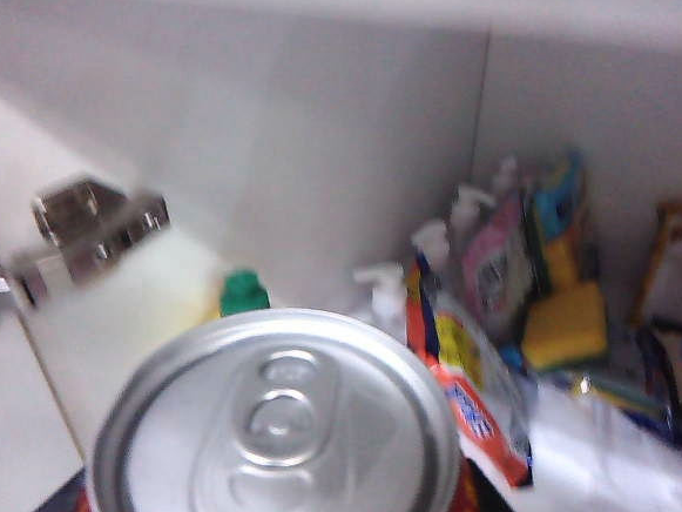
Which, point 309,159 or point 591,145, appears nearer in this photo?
point 309,159

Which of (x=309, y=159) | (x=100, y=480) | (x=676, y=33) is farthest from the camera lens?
(x=676, y=33)

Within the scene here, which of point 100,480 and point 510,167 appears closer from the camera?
point 100,480

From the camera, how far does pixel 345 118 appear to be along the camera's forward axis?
0.395 metres

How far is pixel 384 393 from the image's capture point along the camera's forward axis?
8.9 centimetres

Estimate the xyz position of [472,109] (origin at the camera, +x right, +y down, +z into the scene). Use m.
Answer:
(0.157, -0.174, 0.641)

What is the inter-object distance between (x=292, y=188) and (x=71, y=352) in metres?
0.173

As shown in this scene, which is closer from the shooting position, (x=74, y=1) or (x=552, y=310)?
(x=74, y=1)

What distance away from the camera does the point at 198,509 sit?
0.072 metres

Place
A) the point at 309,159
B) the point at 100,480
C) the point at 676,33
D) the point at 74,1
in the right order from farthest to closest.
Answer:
the point at 676,33 → the point at 309,159 → the point at 74,1 → the point at 100,480

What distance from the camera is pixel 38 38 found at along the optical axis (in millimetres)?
194

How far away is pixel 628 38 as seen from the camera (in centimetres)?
56.0

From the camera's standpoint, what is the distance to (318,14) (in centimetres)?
33.3

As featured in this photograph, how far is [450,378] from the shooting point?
387 mm

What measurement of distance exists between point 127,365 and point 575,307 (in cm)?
42.6

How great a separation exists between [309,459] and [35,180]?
7.16 inches

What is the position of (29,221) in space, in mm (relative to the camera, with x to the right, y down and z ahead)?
(-122, -14, 209)

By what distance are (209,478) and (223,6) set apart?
250 mm

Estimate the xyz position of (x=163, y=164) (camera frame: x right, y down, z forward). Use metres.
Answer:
(-0.086, -0.044, 0.260)

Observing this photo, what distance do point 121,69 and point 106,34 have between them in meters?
0.015

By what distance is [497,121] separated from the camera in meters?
0.669

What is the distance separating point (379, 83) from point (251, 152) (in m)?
0.158

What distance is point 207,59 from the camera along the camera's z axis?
0.873 ft
